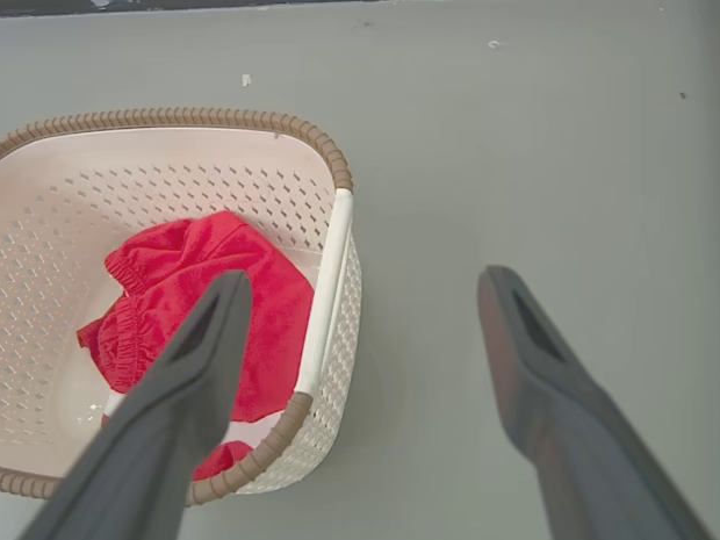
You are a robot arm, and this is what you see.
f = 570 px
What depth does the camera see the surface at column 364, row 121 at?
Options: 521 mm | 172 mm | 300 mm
521 mm
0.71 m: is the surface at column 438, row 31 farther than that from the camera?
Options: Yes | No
No
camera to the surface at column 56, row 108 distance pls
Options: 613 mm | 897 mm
613 mm
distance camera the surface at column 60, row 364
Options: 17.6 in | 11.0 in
17.6 in
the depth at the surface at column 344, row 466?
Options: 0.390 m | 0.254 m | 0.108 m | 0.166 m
0.390 m
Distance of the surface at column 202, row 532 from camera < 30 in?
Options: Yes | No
Yes
